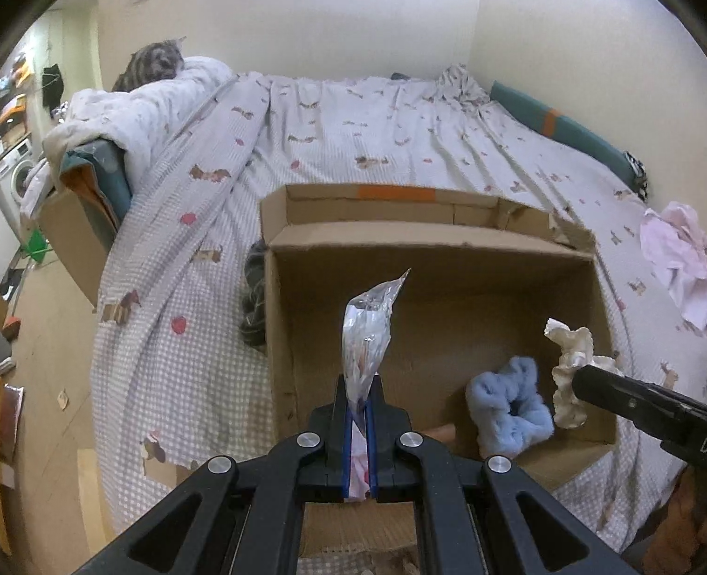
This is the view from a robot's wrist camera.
[request] Tell me the distance between the camera and point [152, 280]. (in centimeters) Round it. Leave out the unit.
[reply] 31
[request] How far does the camera sit from point [472, 349]? (in centimeters) Round it. Leave out the unit.
[reply] 26
[request] how far past point [147, 276] is point [200, 106], depth-wise
(in centimeters) Round it. Leave out the unit.
[reply] 26
[request] Of point [383, 382] and point [383, 187], which sits deeper in the scene?
[reply] point [383, 187]
[request] Is point [137, 222] at less than 10 centimeters from the camera? (Y/N)
[reply] N.
[request] Please compute the straight-line distance between point [137, 222] and point [383, 382]. (in centimeters) Round it. Leave out the unit.
[reply] 42
[request] How far from point [383, 187] is point [472, 349]? (in centimeters) Round it. Leave out the unit.
[reply] 21
